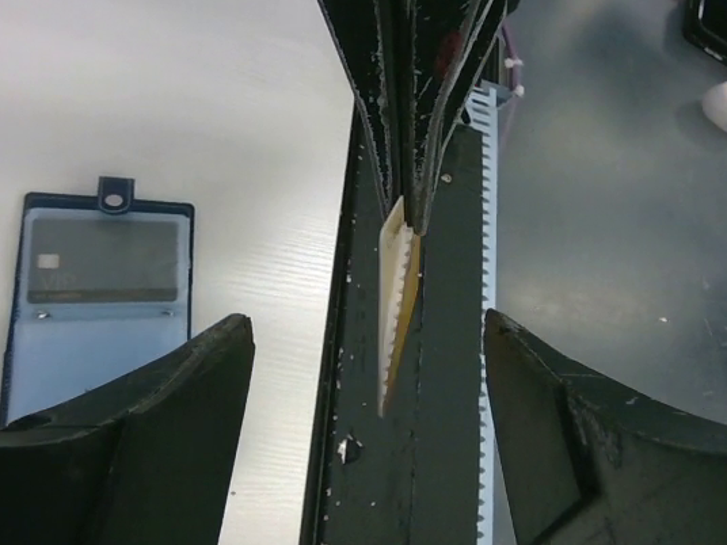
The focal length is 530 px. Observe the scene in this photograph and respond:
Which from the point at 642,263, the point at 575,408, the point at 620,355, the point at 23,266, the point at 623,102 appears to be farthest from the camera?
the point at 623,102

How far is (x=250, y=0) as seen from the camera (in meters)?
0.425

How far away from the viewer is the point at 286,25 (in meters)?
0.432

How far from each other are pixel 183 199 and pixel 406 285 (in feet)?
0.837

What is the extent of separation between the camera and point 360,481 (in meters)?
0.364

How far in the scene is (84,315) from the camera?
32.1cm

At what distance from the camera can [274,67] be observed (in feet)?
1.372

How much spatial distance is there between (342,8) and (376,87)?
0.020 metres

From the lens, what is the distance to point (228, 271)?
0.367 meters

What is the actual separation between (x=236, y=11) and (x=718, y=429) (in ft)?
1.451

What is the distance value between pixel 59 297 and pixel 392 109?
0.271 meters

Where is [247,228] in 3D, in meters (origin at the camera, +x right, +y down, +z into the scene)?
(-0.083, -0.032, 0.379)

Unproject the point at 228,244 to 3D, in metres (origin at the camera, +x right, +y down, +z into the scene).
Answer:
(-0.095, -0.020, 0.371)

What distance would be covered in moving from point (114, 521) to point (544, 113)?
1.723ft

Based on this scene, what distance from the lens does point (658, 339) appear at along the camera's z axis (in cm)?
49.1

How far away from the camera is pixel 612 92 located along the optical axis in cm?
55.4

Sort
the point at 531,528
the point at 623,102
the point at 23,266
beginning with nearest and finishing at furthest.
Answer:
the point at 531,528, the point at 23,266, the point at 623,102

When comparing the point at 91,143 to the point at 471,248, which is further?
the point at 471,248

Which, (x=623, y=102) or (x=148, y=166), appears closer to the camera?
(x=148, y=166)

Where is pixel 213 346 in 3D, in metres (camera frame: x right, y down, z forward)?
(-0.032, 0.016, 0.115)

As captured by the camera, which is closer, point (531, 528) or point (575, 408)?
point (575, 408)

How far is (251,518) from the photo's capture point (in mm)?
336

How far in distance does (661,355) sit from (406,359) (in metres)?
0.260
